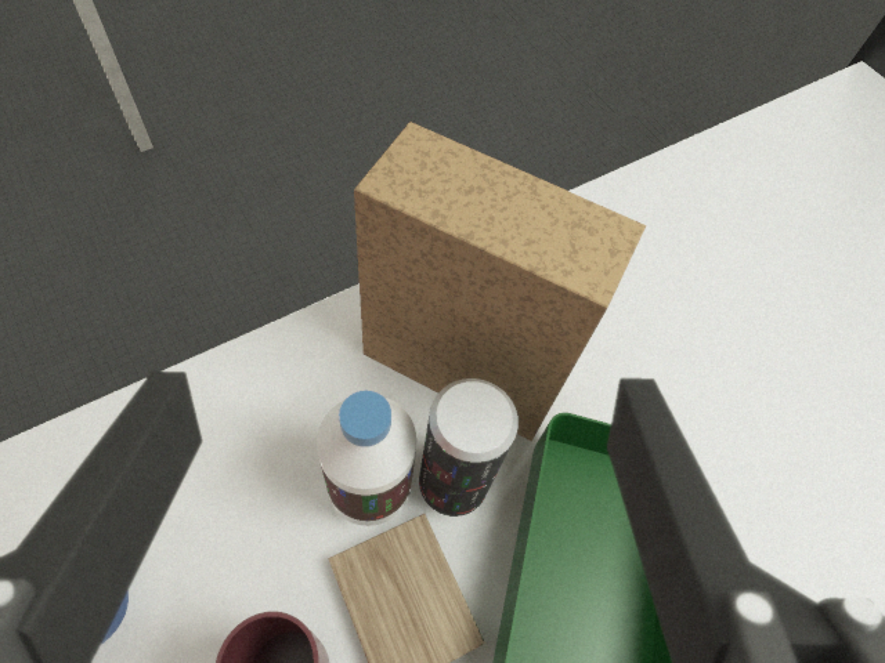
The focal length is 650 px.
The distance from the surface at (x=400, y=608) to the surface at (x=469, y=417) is 6 inches.
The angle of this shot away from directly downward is 30°.
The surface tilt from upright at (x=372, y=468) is 34°.
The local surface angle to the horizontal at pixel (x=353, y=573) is 0°.
